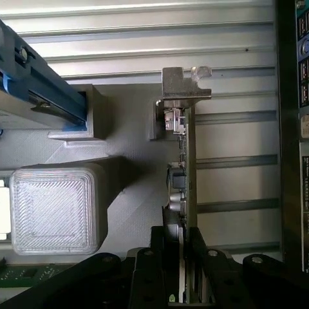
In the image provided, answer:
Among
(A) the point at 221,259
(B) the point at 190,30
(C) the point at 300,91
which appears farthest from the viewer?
(B) the point at 190,30

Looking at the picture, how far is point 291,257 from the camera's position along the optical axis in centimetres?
20.9

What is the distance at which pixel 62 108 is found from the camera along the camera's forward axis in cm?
14.0

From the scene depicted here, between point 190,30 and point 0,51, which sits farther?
point 190,30

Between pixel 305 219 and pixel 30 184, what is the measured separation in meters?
0.21

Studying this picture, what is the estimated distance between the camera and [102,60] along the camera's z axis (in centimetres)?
22.5

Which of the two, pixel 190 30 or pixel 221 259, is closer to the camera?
pixel 221 259

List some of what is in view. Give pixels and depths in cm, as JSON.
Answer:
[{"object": "grey holder", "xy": [128, 194], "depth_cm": 21.8}, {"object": "gpu", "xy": [184, 168], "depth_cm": 14.6}]

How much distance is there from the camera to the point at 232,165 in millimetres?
225

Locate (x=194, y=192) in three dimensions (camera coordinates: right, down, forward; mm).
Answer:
(23, 22, 147)

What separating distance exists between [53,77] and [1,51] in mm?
49

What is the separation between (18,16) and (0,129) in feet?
0.34

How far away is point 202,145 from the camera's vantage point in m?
0.23

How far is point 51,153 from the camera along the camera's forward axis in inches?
8.58

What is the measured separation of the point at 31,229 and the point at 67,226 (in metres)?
0.01

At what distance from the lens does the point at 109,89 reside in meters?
0.22

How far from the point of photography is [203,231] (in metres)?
0.23

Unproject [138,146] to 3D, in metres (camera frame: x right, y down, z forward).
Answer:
(-0.014, -0.007, 0.219)
